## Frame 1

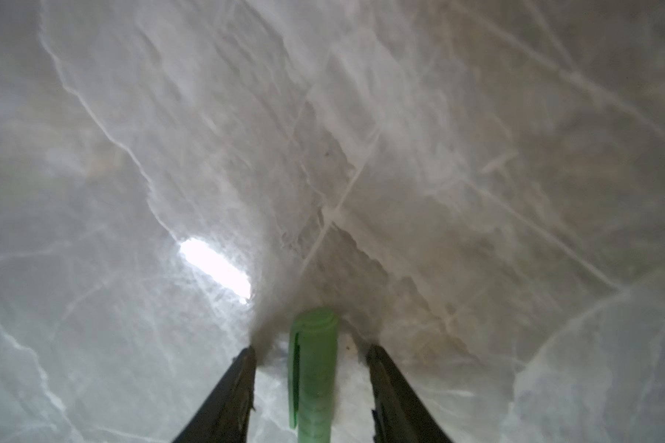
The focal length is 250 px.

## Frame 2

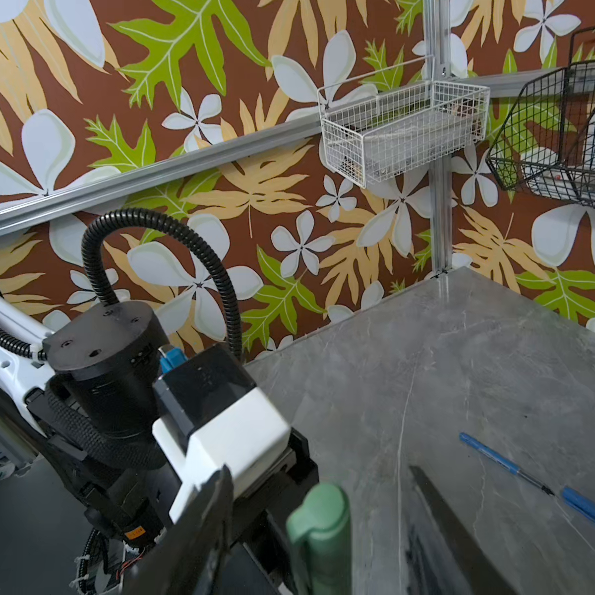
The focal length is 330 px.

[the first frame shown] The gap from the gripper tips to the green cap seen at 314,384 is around 0.007 m.
